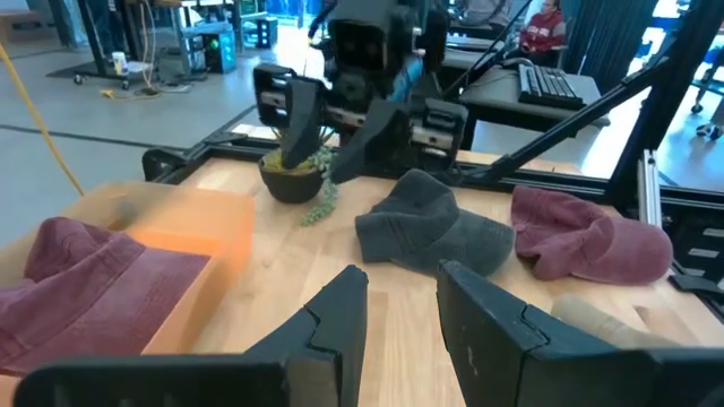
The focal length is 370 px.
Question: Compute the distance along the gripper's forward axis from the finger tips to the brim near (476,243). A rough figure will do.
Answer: ~31 centimetres

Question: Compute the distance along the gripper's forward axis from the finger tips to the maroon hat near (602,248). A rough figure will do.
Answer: ~31 centimetres

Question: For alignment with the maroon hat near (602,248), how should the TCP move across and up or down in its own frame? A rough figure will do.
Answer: Right: 28 centimetres; down: 14 centimetres

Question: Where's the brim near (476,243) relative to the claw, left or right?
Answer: Right

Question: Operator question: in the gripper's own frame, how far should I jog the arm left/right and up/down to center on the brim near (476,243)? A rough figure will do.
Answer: Right: 12 centimetres; down: 14 centimetres

